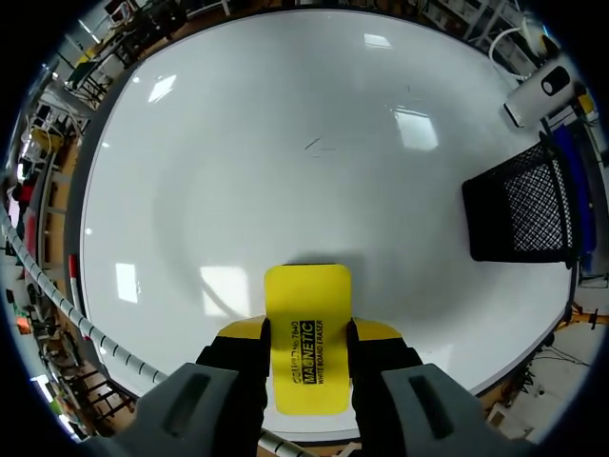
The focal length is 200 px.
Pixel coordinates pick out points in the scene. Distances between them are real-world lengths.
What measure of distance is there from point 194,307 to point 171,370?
8.8 cm

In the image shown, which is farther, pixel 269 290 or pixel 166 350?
pixel 166 350

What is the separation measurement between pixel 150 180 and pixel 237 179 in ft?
0.332

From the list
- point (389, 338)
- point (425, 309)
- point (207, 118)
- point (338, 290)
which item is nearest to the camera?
point (389, 338)

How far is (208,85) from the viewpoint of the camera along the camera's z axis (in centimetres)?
15.7

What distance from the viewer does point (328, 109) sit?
148 millimetres

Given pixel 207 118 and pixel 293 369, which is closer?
pixel 293 369

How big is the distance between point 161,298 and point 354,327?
15.9 centimetres

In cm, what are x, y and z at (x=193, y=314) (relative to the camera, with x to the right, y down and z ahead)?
(-9.3, 6.6, 13.2)

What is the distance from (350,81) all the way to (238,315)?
0.748 ft

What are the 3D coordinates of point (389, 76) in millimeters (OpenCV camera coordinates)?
(85, -166, 152)

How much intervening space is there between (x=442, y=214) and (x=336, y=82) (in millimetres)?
153

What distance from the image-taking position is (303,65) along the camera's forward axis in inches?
6.13

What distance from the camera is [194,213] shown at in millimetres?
141

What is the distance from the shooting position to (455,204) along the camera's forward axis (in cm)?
13.6

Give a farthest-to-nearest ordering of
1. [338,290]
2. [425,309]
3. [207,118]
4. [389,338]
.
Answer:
1. [207,118]
2. [425,309]
3. [338,290]
4. [389,338]

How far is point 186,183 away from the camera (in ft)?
0.473

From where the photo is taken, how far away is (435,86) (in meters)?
0.151

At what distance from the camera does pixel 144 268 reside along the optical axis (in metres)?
0.138

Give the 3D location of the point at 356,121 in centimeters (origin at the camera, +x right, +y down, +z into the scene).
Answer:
(3.9, -9.3, 14.6)

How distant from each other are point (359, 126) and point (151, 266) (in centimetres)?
21.7

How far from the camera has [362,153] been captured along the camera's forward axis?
0.142m

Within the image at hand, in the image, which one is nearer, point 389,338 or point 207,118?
point 389,338
